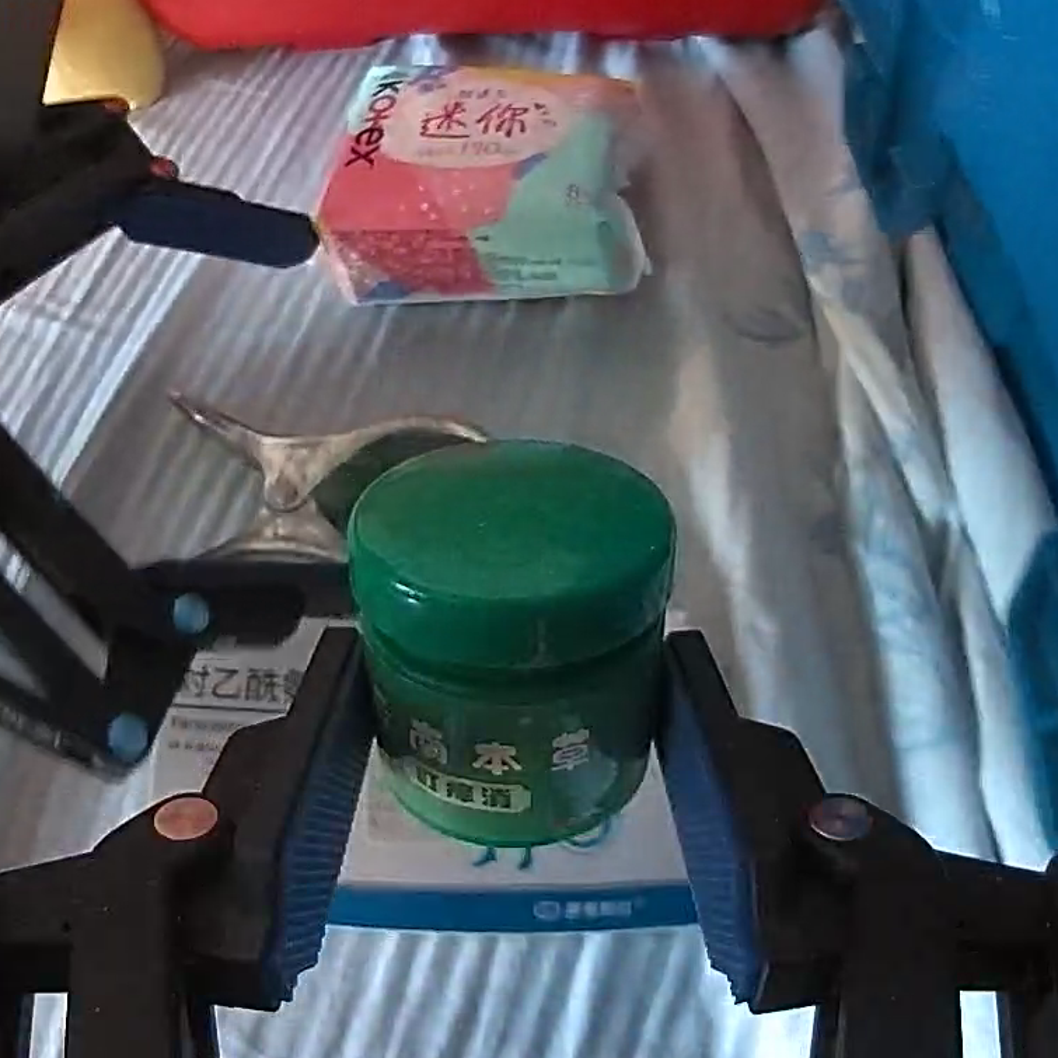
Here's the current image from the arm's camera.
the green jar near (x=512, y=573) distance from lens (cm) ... 9.6
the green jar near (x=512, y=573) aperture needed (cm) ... 3.6
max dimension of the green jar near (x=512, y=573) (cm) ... 5.4
